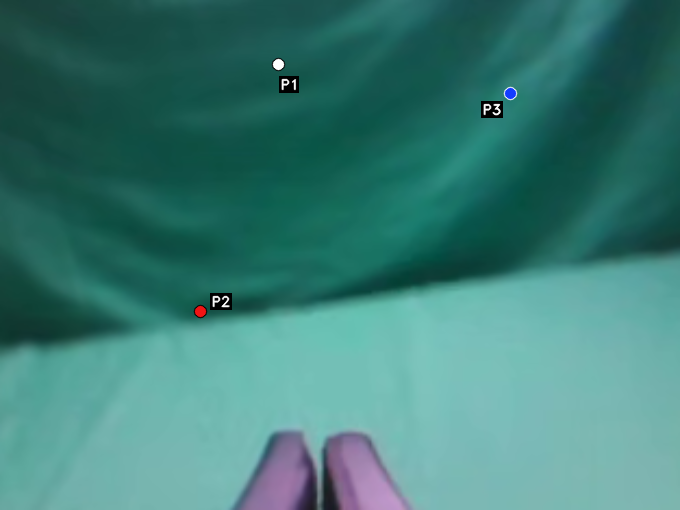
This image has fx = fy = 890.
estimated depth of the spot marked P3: 0.711 m
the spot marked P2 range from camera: 0.837 m
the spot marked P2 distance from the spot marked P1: 0.252 m
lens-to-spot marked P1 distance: 0.723 m
